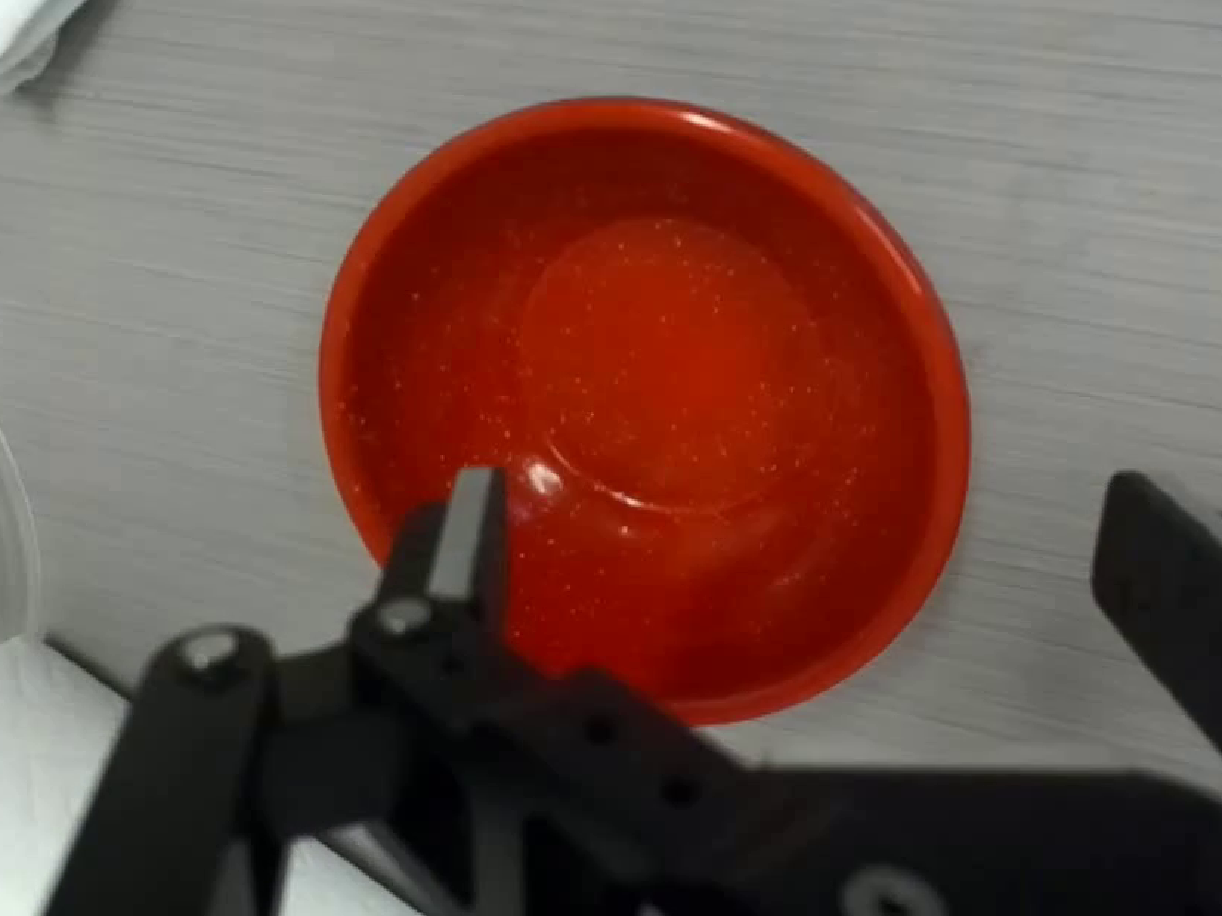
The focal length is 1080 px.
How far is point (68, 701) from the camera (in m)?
0.40
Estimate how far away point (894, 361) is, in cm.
25.6
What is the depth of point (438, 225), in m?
0.28
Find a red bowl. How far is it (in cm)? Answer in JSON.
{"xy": [636, 322], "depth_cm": 30.9}
